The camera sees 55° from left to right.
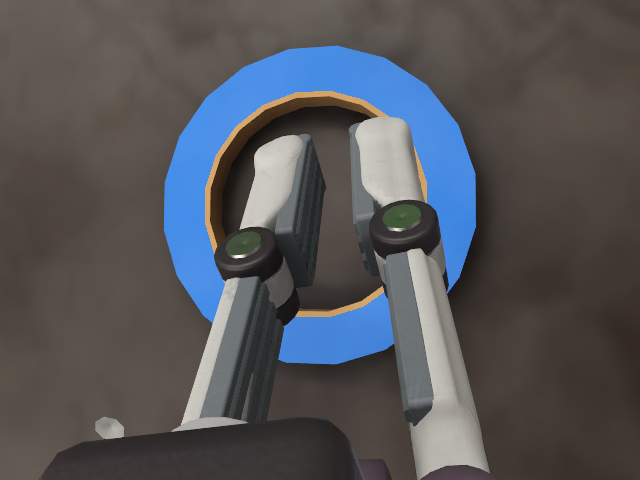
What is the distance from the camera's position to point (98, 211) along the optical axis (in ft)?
0.793

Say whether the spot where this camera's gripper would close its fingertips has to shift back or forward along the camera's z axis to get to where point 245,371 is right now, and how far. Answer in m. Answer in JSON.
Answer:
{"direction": "back", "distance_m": 0.040}

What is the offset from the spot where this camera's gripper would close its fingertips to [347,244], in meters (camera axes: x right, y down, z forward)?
(0.007, 0.011, 0.092)

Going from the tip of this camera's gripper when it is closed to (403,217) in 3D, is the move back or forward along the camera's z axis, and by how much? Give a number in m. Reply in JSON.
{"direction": "back", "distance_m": 0.026}

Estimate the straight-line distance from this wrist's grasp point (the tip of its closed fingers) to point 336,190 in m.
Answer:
0.095

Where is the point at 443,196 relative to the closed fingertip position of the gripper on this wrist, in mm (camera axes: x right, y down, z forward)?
(38, -5, 74)

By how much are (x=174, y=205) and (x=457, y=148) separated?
0.336 feet

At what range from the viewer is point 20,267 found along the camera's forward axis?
0.247m

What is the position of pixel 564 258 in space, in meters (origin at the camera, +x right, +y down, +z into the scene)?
(0.083, 0.006, 0.206)

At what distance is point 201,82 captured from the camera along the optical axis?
236mm

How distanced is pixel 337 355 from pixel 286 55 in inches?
4.21

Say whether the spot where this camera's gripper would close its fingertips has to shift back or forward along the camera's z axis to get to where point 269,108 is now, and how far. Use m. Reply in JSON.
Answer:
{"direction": "forward", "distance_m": 0.088}

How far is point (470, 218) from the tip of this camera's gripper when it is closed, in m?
0.086

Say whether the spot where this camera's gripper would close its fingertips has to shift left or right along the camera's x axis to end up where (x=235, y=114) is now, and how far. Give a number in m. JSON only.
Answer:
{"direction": "left", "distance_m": 0.034}

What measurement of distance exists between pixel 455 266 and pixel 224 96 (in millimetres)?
102

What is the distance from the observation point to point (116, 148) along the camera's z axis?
24.2cm

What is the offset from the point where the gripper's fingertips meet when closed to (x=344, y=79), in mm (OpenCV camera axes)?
(5, -47, 83)

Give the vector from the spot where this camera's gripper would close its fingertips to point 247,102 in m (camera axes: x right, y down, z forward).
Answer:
(-0.029, -0.040, 0.090)

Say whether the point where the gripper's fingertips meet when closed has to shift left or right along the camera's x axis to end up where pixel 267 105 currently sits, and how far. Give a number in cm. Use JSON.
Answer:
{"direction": "left", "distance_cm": 2.2}

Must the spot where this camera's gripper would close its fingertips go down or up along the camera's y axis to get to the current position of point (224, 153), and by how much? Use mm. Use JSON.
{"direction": "up", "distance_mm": 22}
